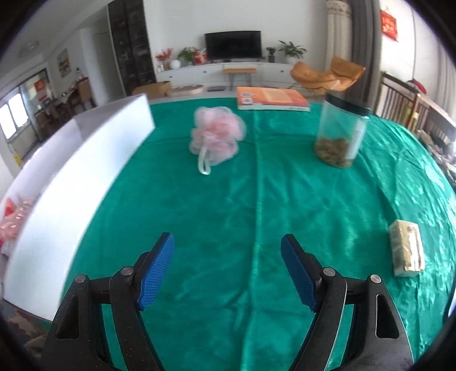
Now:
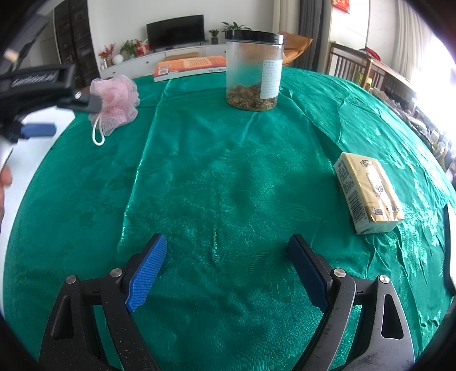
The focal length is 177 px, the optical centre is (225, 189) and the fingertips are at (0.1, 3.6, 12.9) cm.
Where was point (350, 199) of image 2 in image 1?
[395, 253]
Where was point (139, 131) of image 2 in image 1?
[246, 171]
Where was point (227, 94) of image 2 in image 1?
[315, 145]
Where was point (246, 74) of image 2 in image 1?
[331, 129]
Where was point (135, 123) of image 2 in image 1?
[239, 159]
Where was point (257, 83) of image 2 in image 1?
[339, 139]
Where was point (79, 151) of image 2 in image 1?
[178, 173]
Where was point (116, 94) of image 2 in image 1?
[230, 131]
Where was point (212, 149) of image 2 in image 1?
[314, 203]
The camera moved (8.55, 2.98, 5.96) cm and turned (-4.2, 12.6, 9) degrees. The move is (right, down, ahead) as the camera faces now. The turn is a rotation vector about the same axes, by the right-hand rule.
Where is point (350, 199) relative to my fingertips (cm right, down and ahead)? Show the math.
In image 1: (395, 253)
Lens distortion: too large to triangulate
Estimated depth ≈ 12.4 cm
Right of the camera ≈ 10.8 cm
Down from the camera ≈ 0.9 cm
Offset = (right, down, depth) − fingertips = (10.8, 0.9, 12.4) − (0.1, 3.6, 12.9) = (10.7, -2.7, -0.5) cm
Would the fingertips close on that exact spot? no
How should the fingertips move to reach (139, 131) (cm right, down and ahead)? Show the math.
In image 1: (246, 171)
Lens distortion: too large to triangulate
Estimated depth ≈ 21.4 cm
Right of the camera ≈ -12.0 cm
Down from the camera ≈ -7.9 cm
Offset = (right, down, depth) − fingertips = (-12.0, -7.9, 21.4) − (0.1, 3.6, 12.9) = (-12.1, -11.5, 8.5) cm
Would the fingertips close on that exact spot? no
